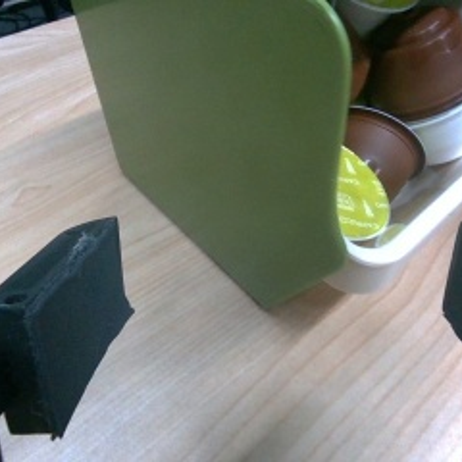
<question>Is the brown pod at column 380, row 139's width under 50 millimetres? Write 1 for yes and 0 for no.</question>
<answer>1</answer>
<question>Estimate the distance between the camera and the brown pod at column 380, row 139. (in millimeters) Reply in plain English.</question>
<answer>That's 174 millimetres.</answer>
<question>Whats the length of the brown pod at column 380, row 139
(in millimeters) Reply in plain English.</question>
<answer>It's 40 millimetres long.</answer>
